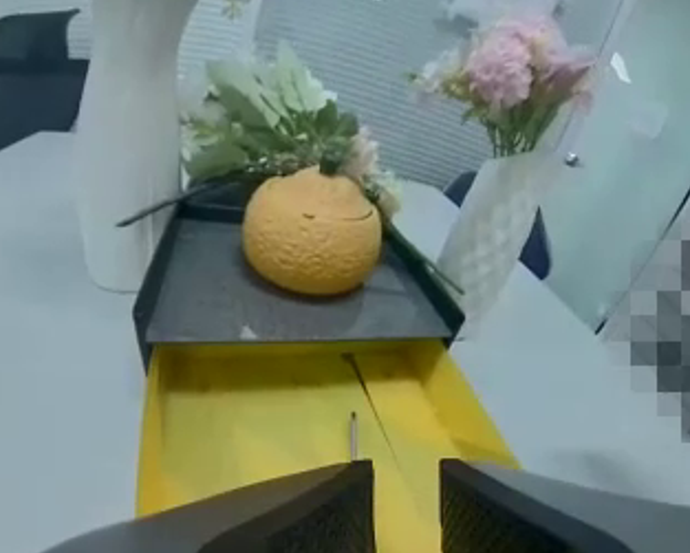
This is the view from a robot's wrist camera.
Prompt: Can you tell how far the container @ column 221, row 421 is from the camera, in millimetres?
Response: 195 mm

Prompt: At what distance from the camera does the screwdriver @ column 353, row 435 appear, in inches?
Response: 8.0 in

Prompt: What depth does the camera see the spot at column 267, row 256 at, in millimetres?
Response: 208 mm

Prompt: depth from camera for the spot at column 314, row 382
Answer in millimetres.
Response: 236 mm

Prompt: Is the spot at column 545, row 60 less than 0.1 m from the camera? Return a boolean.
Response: False

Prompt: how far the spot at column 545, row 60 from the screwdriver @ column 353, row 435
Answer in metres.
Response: 0.279 m

